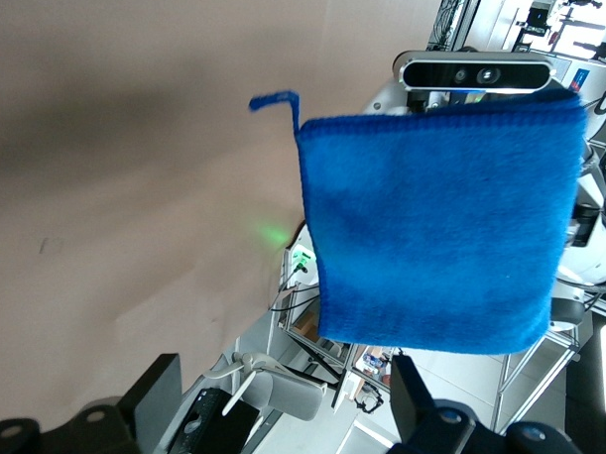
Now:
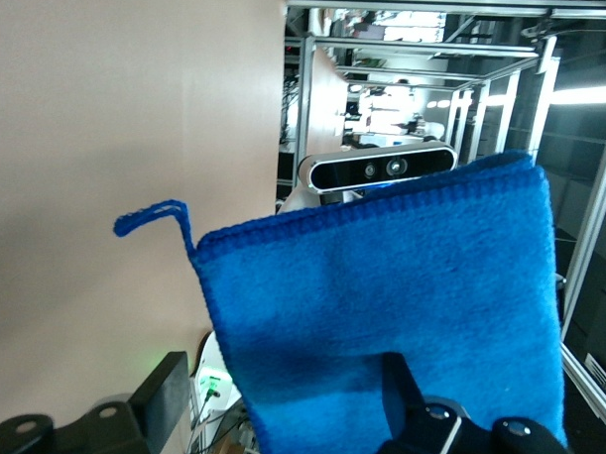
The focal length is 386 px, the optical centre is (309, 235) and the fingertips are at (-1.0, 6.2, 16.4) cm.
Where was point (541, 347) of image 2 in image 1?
[541, 250]
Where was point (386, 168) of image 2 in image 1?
[477, 75]
